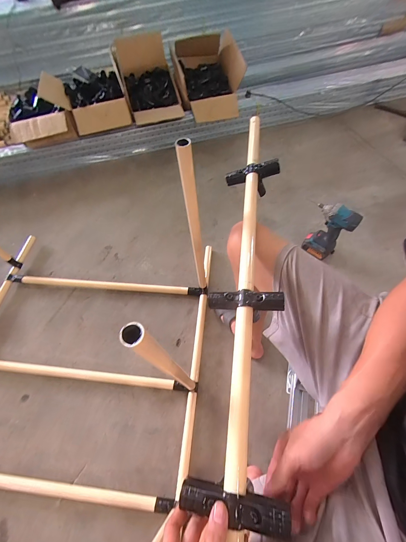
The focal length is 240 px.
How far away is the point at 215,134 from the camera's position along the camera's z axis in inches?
57.58

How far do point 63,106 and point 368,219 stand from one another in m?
1.534

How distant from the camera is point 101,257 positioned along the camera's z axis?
42.93 inches

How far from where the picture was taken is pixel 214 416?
77.5 centimetres

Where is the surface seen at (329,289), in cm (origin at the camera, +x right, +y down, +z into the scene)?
(22.5, 3.3, 43.5)

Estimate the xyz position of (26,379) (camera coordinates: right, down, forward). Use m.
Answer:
(-0.613, 0.377, 0.848)

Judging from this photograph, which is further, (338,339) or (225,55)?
(225,55)

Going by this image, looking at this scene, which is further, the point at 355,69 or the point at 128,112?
the point at 355,69

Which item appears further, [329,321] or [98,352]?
[98,352]

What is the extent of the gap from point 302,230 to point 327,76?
125.6cm

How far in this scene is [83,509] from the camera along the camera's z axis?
67.0 cm

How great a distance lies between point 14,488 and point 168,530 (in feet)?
2.337

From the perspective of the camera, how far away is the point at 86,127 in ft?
3.997

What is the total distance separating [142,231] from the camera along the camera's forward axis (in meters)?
1.206

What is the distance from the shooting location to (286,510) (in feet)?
0.940

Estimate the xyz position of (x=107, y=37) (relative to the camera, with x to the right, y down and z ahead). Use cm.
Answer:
(-55.9, -136.4, 143.1)

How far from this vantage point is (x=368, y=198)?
121.9 cm

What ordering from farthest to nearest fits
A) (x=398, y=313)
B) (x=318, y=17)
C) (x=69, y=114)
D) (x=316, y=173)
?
(x=318, y=17), (x=316, y=173), (x=69, y=114), (x=398, y=313)

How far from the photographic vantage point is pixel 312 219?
1.167 metres

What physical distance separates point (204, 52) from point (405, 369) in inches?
66.19

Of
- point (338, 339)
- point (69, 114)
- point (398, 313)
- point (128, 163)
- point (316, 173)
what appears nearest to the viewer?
point (398, 313)

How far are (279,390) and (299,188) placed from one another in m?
1.002

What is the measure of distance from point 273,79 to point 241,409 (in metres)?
1.994
